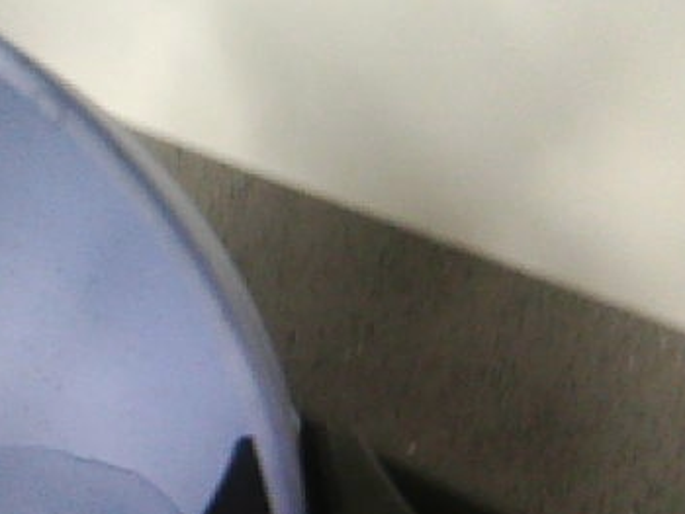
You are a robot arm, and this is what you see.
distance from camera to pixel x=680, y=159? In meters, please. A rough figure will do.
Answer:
0.35 m
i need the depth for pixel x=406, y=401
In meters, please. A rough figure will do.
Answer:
0.37 m
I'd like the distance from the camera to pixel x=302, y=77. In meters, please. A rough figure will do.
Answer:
0.42 m
